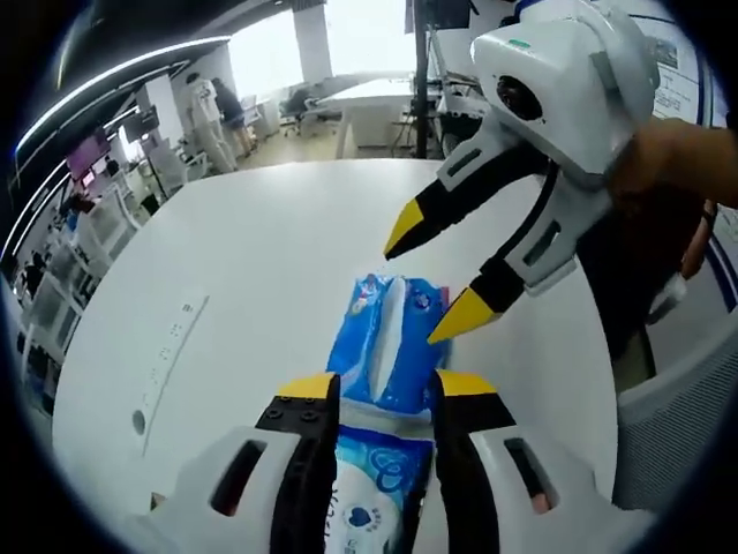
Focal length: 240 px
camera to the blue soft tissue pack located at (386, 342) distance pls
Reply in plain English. The blue soft tissue pack located at (386, 342) has a depth from the camera of 18.7 cm.
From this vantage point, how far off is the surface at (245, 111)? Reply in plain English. The scene depth at the surface at (245, 111) is 299.1 cm.
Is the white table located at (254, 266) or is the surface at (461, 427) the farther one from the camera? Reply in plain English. Of the white table located at (254, 266) and the surface at (461, 427), the one with the larger depth is the white table located at (254, 266).
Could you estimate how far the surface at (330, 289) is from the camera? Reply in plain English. In this image, the depth of the surface at (330, 289) is roughly 30.3 cm.
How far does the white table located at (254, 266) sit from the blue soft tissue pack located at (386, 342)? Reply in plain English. Between the blue soft tissue pack located at (386, 342) and the white table located at (254, 266), the distance is 26.0 cm.
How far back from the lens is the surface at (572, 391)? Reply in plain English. Relative to the camera, the surface at (572, 391) sits at a depth of 17.7 cm.
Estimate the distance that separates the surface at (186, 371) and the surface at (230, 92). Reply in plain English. Between the surface at (186, 371) and the surface at (230, 92), the distance is 483.4 cm.
